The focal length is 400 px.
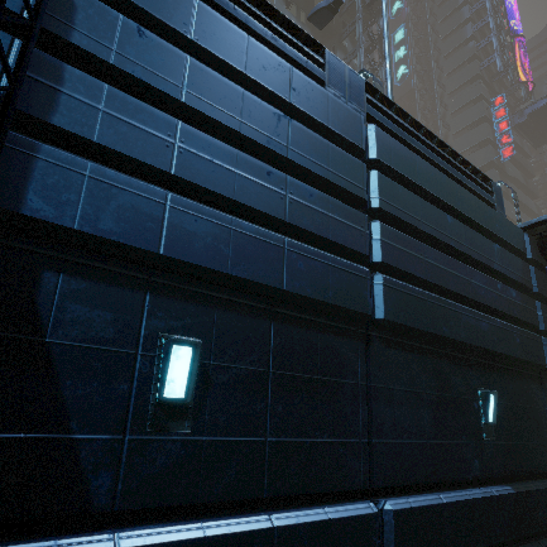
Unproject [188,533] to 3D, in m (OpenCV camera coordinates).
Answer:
(-0.73, 2.27, 3.43)

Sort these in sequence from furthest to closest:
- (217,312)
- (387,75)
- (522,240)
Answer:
(387,75), (522,240), (217,312)

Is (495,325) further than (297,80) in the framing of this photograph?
Yes

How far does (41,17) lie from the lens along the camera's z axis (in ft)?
13.1

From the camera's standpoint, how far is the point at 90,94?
412cm

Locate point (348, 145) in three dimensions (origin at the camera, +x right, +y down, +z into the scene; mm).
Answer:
(1207, -2016, 6551)

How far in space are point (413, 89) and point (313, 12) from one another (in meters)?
36.7

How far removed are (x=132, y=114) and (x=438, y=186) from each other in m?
5.94

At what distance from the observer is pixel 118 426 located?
3549 mm

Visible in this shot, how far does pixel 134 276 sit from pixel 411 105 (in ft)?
191

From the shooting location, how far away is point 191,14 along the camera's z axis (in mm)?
5234

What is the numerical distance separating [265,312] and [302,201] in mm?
1629

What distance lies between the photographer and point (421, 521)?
16.6ft

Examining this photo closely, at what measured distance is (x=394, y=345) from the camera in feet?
20.0

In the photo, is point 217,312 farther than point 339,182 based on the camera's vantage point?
No

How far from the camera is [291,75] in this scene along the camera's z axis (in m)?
6.09

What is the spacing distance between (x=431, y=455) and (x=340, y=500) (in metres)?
1.85

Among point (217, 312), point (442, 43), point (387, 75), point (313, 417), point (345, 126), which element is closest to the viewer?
point (217, 312)

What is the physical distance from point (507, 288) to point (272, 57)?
6.71 meters

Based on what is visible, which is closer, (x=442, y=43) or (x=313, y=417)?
(x=313, y=417)

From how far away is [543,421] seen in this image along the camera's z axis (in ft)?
27.6

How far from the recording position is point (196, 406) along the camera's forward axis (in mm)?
4002

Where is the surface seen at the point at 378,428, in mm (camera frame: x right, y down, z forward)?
(1455, 2161, 5372)
